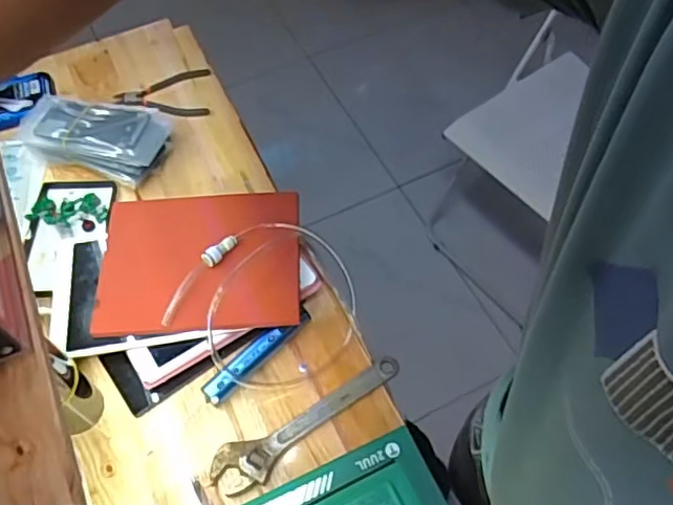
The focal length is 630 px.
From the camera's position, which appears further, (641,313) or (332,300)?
(332,300)

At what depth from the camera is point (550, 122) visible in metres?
1.186

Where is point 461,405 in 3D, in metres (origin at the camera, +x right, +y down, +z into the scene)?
(0.273, 0.334, 1.373)

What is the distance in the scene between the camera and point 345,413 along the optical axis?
2.316 feet

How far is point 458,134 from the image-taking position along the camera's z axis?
124.1 cm

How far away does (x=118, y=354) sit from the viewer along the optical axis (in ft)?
2.389

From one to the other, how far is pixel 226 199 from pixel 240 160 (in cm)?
10.1

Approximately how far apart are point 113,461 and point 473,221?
108.7cm

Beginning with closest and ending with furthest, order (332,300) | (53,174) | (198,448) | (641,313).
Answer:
(641,313) → (198,448) → (332,300) → (53,174)

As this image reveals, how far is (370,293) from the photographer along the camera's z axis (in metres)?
1.537

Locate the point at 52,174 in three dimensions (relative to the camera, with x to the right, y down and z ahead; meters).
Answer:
(-0.401, -0.111, 0.893)

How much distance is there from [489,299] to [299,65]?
90.0 centimetres

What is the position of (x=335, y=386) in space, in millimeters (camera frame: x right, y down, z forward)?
(-1, 154, 729)

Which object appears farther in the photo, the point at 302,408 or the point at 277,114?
the point at 277,114

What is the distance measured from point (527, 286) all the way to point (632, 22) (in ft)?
4.447

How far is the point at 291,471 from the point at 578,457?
0.433m

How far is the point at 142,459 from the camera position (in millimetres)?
691

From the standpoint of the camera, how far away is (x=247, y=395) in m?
0.721

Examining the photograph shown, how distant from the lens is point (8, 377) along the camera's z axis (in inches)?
17.25

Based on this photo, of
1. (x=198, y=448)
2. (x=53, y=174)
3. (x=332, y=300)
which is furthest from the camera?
(x=53, y=174)

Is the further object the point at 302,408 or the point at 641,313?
the point at 302,408

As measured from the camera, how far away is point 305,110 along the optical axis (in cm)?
202.8

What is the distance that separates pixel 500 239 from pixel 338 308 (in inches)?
34.21
